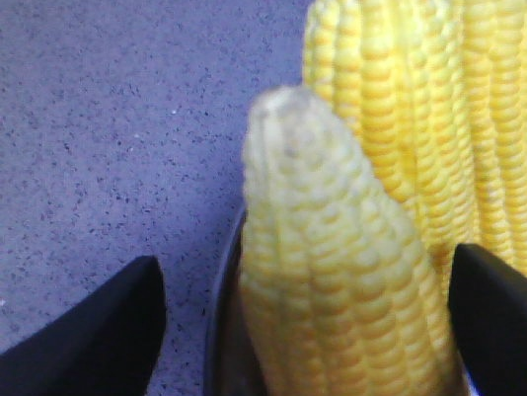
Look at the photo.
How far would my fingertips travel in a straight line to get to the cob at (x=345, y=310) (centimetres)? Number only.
3.0
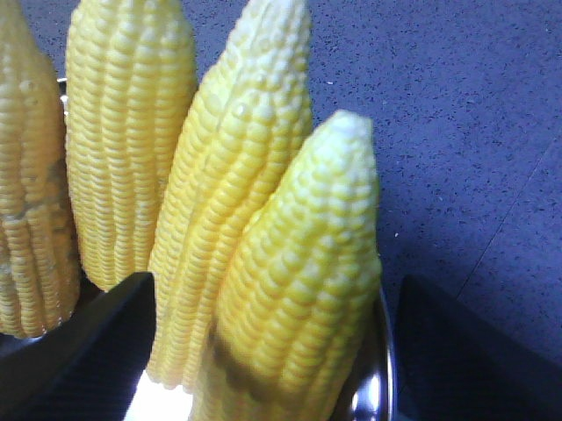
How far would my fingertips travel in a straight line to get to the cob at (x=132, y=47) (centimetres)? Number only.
8.6
